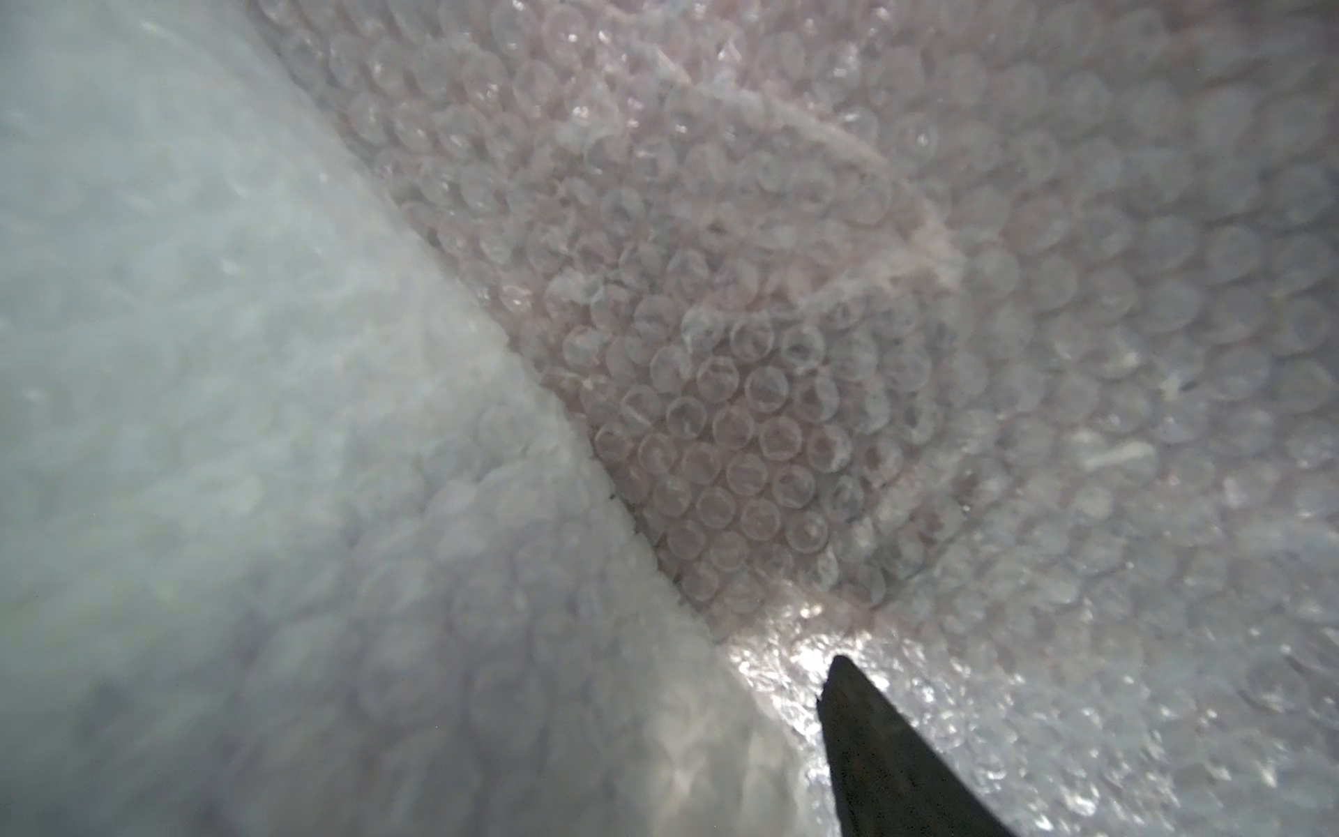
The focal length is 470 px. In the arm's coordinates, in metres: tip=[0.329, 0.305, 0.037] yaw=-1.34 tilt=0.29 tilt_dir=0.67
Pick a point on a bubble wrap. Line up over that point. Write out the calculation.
Bubble wrap: at (904, 268)
Where the gripper would land: (670, 621)
Error right in the picture ~ 0.046 m
Error up in the picture ~ 0.077 m
Picture right, in the arm's axes = (cos(yaw), sin(yaw)) = (cos(-1.34), sin(-1.34)) = (0.229, -0.973)
Picture up, in the arm's axes = (-sin(yaw), cos(yaw)) = (0.973, 0.229)
Move = error right * picture right + error up * picture up = 0.046 * (0.229, -0.973) + 0.077 * (0.973, 0.229) = (0.085, -0.027) m
Target = tip + move = (0.329, 0.305) + (0.085, -0.027) = (0.414, 0.278) m
Length of the move = sqrt(0.085**2 + (-0.027)**2) = 0.089 m
Lined up to begin with (within 0.02 m)? 0.089 >= 0.02, so no
